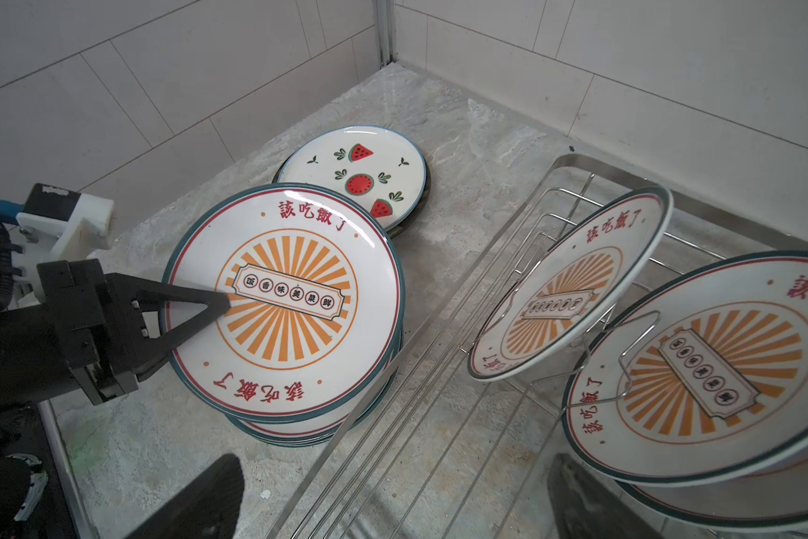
With pixel x growing to the right, is the gripper's x-coordinate smaller or larger than the prongs at pixel (634, 341)'s in the camera image?
smaller

Imagine arms parked at each side of the frame. Which arm, left or right, would need to stretch more to reach the prongs at pixel (634, 341)?
left

